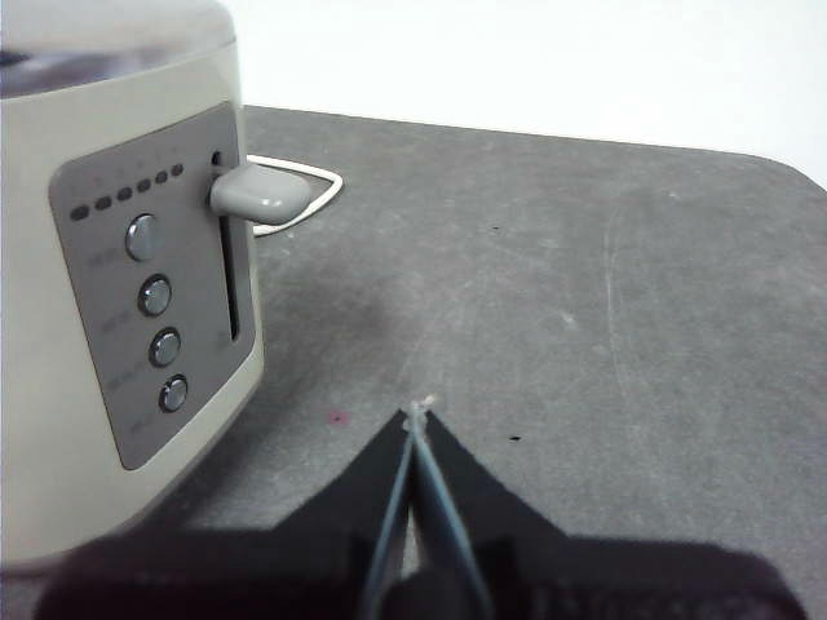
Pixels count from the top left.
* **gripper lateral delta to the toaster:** 9.1 centimetres left.
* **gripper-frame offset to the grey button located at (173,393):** 8.8 centimetres left, 3.0 centimetres down and 6.6 centimetres forward.
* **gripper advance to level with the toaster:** 5.0 centimetres.
